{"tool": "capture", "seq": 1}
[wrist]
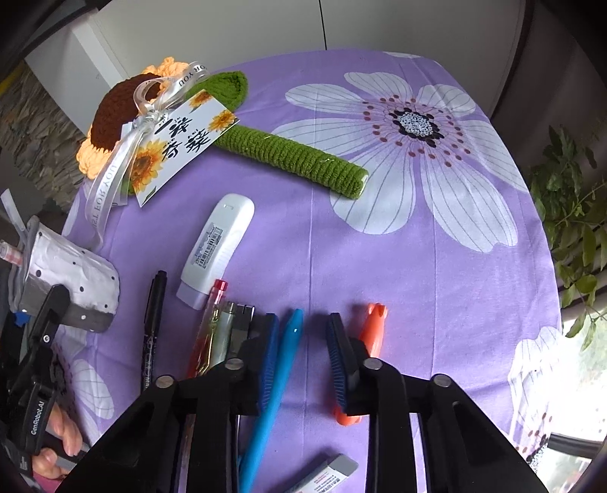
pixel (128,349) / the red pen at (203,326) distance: 8cm.
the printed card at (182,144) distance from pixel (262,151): 8cm.
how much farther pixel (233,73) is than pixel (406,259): 7cm.
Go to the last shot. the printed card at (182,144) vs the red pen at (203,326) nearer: The red pen.
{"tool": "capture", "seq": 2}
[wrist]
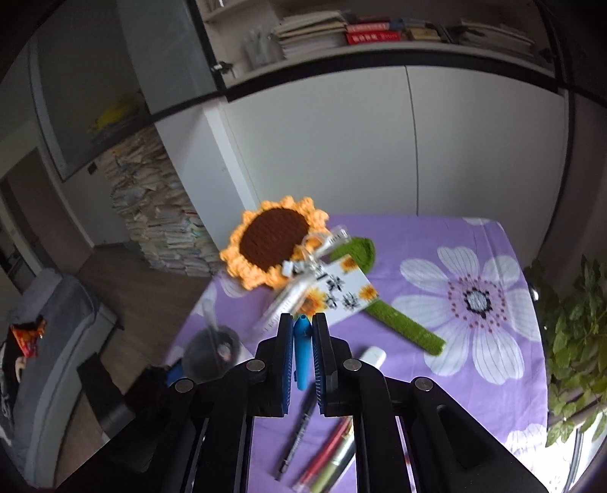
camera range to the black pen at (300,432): 21cm.
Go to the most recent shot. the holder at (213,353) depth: 23cm.
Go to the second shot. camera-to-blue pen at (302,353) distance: 12cm.
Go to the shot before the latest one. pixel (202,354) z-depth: 12cm.
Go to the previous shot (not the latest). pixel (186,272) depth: 13cm.
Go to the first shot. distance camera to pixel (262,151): 15cm.
